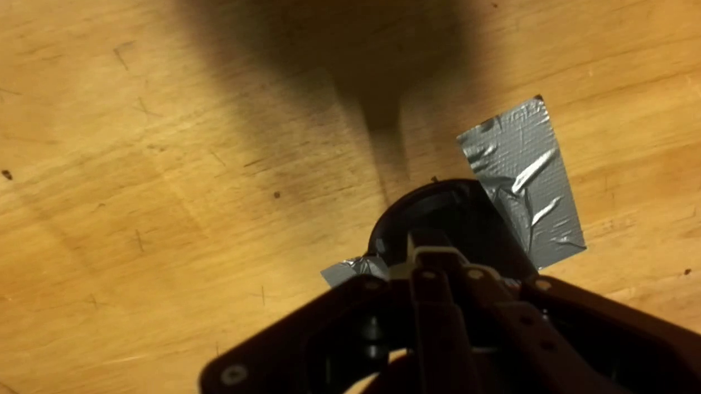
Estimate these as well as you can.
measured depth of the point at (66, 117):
0.205 m
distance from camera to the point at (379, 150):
0.227 m
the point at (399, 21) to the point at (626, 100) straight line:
0.132 m
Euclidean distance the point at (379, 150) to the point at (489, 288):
0.122 m
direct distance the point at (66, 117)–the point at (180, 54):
0.069 m
